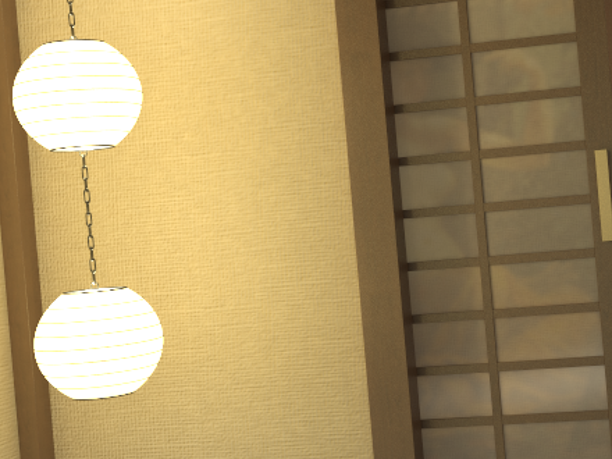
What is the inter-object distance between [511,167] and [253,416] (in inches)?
47.9

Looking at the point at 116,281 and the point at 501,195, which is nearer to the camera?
the point at 501,195

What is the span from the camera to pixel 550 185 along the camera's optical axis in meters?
4.07

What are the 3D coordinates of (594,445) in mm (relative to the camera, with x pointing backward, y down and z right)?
(-4055, 723, 961)

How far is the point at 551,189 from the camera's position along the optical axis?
4.07 metres

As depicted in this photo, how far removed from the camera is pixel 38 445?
4372mm

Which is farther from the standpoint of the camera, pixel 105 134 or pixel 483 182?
pixel 483 182

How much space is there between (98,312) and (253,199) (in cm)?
88

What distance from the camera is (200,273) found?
4292mm

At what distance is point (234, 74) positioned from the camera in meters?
4.23

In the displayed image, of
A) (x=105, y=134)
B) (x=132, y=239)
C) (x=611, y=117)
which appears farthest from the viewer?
(x=132, y=239)

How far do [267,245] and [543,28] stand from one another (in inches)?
46.5

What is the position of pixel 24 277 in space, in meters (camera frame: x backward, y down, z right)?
(-4.37, 0.16, -0.96)

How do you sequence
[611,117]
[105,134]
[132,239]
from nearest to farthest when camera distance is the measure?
[105,134] < [611,117] < [132,239]

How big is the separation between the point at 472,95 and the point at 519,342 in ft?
2.79

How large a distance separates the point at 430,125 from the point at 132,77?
109 centimetres

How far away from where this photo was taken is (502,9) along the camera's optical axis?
4.09 m

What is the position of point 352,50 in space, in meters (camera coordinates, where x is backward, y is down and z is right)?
(-4.06, -0.59, 0.15)

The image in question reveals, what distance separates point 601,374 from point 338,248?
97 centimetres

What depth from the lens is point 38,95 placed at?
11.5 feet

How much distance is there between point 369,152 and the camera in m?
4.06

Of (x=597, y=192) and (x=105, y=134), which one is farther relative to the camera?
(x=597, y=192)

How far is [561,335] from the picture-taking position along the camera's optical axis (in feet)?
13.4
